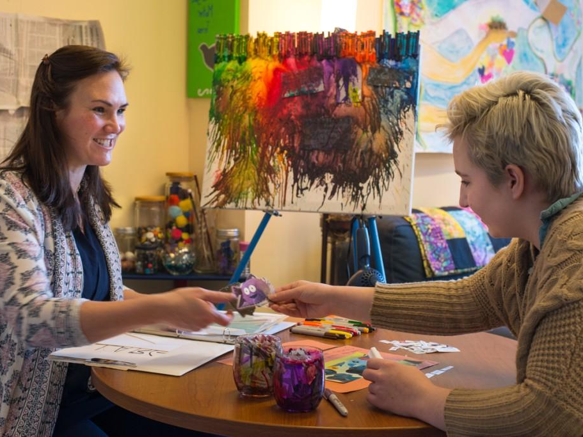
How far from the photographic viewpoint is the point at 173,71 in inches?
133

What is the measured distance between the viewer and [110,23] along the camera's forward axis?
3080 millimetres

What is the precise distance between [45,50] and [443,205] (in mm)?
2350

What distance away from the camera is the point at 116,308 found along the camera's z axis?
1.33m

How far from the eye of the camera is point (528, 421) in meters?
1.06

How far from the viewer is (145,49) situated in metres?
3.25

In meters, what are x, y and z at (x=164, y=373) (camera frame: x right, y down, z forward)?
(-0.25, 0.31, 1.35)

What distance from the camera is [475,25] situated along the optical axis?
3.97 metres

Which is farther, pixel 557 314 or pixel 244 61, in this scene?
pixel 244 61

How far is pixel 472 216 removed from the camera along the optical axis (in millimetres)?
3667

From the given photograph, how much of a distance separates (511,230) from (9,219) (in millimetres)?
1013

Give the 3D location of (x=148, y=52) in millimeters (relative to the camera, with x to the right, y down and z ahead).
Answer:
(-683, -790, 3262)

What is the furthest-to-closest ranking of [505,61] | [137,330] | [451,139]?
[505,61]
[137,330]
[451,139]

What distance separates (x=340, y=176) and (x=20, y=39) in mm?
1440

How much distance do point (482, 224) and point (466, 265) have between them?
36 cm

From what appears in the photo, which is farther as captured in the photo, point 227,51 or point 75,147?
point 227,51

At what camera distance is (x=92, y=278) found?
169 cm

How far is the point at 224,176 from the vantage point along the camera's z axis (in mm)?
2482

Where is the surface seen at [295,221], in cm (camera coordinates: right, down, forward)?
(2, 1, 348)

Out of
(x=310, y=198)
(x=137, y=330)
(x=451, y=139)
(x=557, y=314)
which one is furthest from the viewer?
(x=310, y=198)

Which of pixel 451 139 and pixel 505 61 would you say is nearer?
pixel 451 139

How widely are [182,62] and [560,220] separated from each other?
2578mm

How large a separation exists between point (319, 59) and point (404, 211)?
61cm
